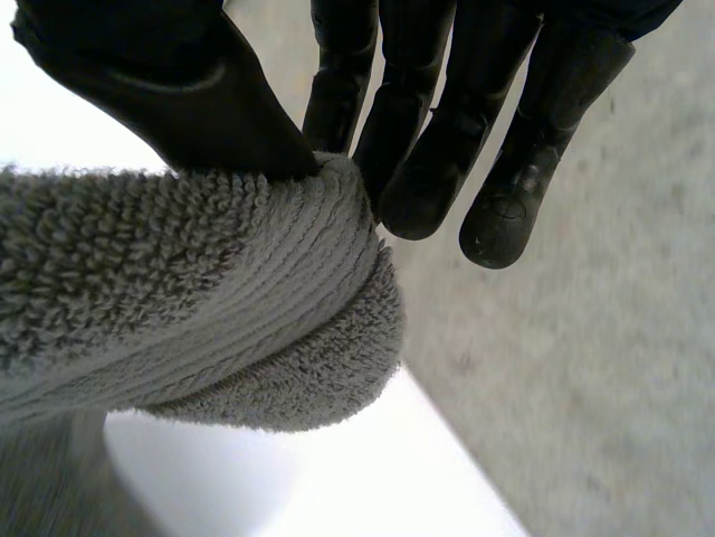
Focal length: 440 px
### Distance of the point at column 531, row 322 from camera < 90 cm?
yes

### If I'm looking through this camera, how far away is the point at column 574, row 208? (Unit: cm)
55 cm, roughly.

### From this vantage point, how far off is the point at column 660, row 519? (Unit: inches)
It's 20 in away.

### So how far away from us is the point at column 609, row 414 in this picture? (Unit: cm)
52 cm from the camera.

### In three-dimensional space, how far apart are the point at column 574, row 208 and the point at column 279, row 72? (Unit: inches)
21 in

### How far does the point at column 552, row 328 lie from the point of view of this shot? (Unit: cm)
I'd estimate 56 cm.

